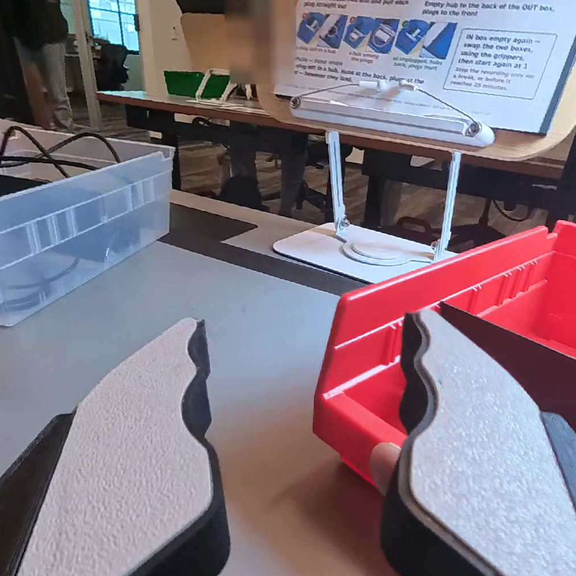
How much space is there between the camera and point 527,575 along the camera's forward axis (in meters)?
0.056

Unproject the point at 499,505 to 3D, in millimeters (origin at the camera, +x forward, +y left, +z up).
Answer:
(67, -34, -34)

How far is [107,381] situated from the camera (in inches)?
3.92

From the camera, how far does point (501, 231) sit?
2.831 metres

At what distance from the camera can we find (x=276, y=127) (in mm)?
1887

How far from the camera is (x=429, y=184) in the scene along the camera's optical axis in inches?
67.28

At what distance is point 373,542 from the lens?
0.212m

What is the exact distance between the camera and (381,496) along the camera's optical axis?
0.780 ft

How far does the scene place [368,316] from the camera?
0.236 metres

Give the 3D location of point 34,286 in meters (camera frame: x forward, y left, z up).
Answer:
(0.399, 0.209, -0.003)

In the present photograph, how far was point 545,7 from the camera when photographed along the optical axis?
0.416 metres

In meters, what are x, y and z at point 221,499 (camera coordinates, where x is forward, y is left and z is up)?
(0.070, 0.010, -0.034)
